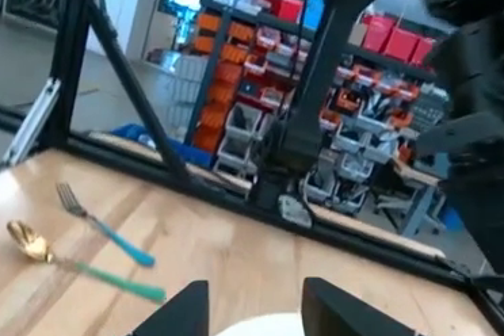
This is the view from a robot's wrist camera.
- What is the projected distance from the fingertips to the spoon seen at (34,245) along the approach direction?
- 11.7 inches
- Under 12 inches from my fingertips to the blue handle? Write 1 for yes and 0 for no.
- 0
- Is the spoon left or right of the gripper, and by how much?
- 7.3 inches left
